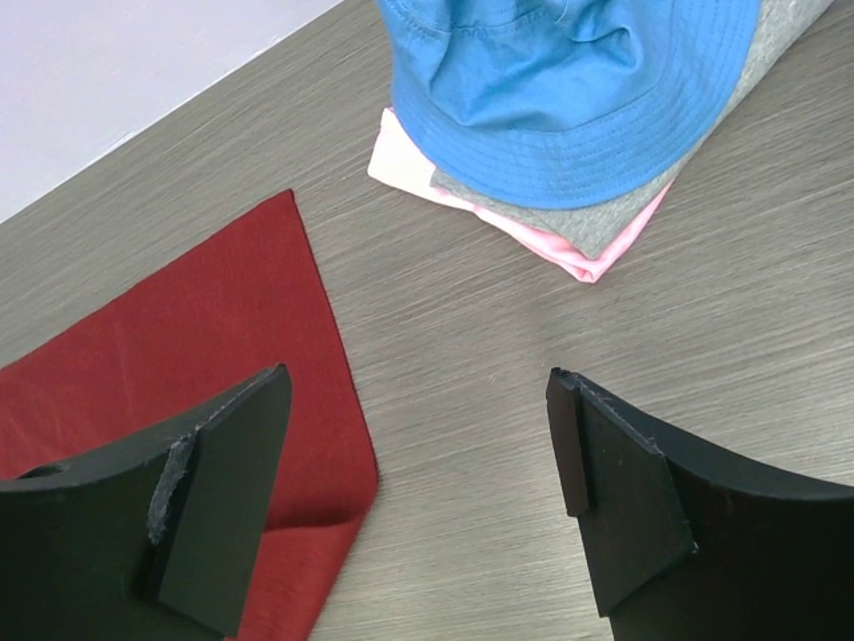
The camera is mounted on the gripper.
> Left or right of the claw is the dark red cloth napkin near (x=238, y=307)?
Left.
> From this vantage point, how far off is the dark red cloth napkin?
0.481 metres.
